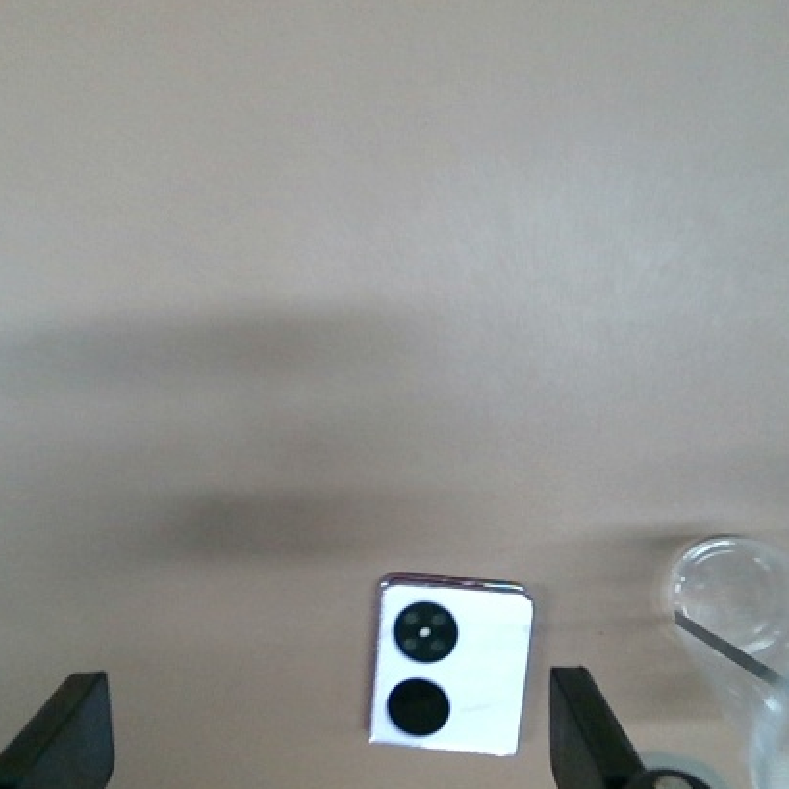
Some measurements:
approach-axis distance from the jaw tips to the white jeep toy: No white jeep toy in this image
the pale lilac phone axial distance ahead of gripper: 19.5 cm
